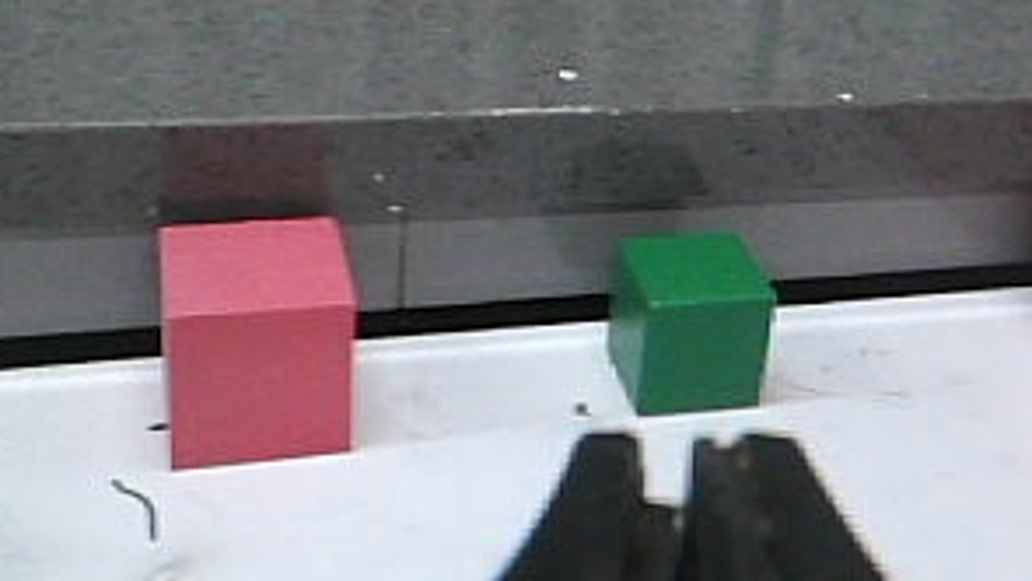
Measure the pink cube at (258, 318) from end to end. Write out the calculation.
Actual size ≈ 8.0 cm
Edges: (252, 221), (268, 455)
Size in the image = sqrt((268 - 252)^2 + (455 - 221)^2) = 235 px
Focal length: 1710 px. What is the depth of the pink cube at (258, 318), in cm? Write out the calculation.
Depth = focal length * actual size / size in the image = 1710 * 8.0 / 235 = 58.2 cm
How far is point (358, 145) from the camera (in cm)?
61.4
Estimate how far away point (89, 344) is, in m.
0.63
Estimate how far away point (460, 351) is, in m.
0.65
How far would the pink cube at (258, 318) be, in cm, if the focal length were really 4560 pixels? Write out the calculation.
Depth = focal length * actual size / size in the image = 4560 * 8.0 / 235 = 155.2 cm
